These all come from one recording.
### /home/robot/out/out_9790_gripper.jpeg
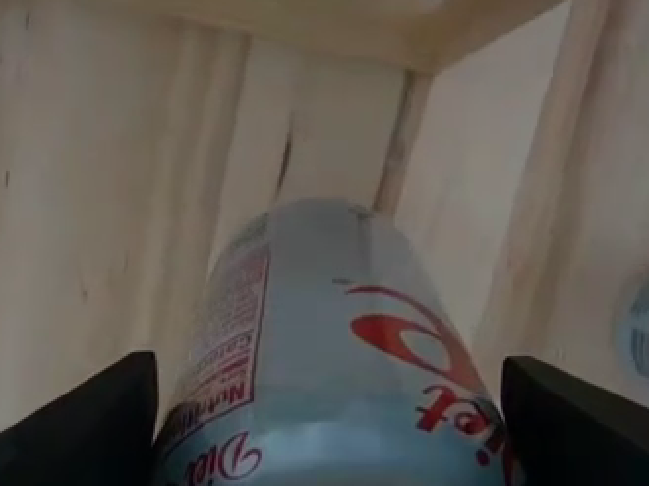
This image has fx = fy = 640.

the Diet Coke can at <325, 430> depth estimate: 3.5 in
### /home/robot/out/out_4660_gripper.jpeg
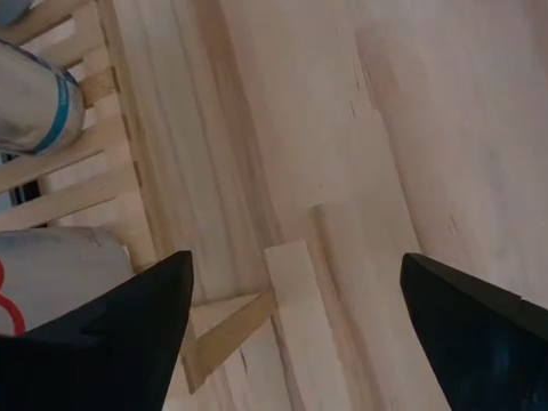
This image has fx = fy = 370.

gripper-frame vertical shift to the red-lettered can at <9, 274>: 0.3 in down
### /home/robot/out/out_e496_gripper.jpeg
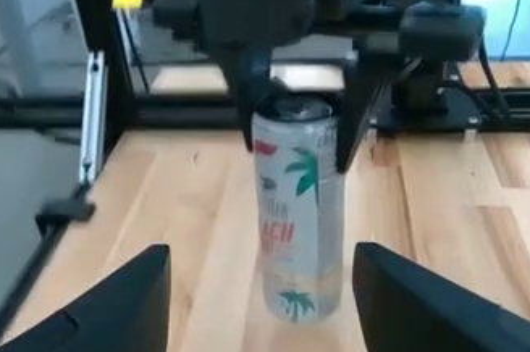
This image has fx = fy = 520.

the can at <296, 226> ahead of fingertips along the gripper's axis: 7.9 in
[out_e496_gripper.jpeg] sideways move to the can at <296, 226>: 1.5 in right
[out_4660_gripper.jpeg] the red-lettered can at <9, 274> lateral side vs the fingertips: Left
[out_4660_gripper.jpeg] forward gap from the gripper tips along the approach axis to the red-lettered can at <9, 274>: 0.5 in
